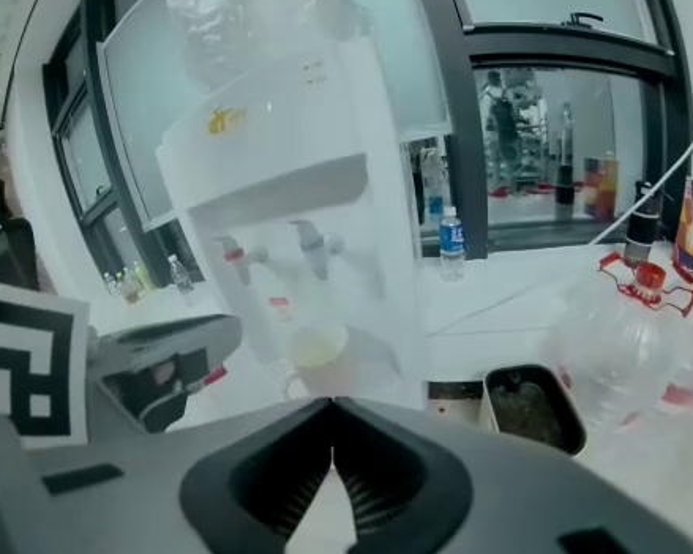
The camera sees pixel 253,245 at a depth of 30.1 cm.
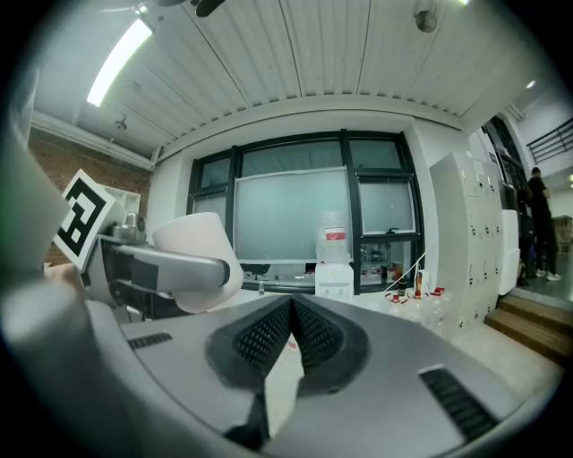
The camera sees pixel 236,234 at a depth of 187.7 cm.
